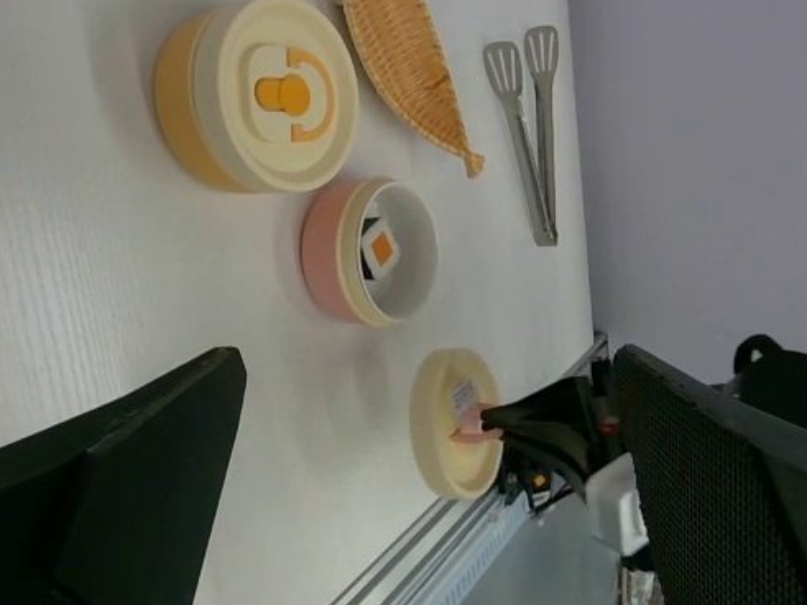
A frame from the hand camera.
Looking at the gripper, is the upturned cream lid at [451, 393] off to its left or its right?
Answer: Right.
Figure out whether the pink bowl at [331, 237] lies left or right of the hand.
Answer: Left.
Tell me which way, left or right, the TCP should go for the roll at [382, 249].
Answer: Left.
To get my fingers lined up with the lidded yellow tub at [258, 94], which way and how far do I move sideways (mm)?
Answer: Left by 93 mm.
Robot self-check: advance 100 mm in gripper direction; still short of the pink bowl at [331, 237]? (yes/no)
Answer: Yes.
